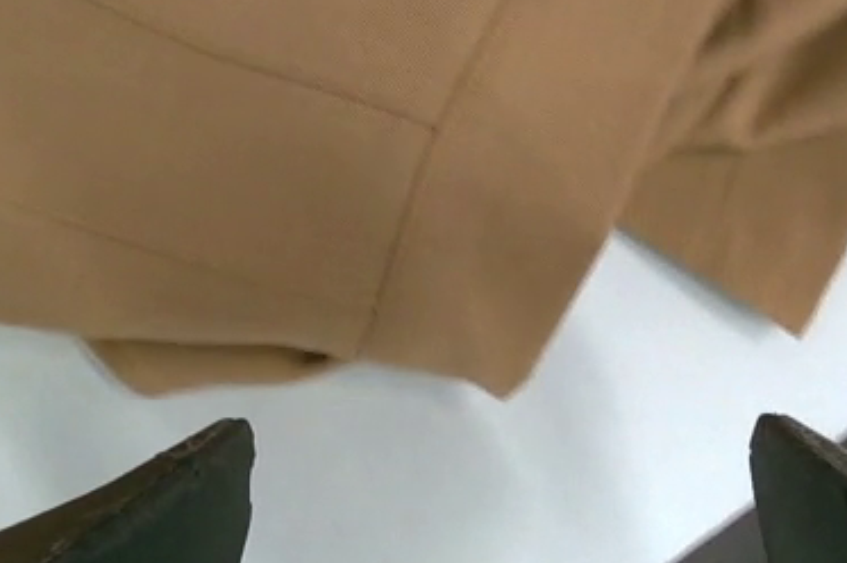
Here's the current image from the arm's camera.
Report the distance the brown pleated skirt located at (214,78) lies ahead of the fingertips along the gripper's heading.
0.078 m
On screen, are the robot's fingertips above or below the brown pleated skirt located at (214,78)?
below
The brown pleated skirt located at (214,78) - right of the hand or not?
no
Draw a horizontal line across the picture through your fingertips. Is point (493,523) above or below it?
below
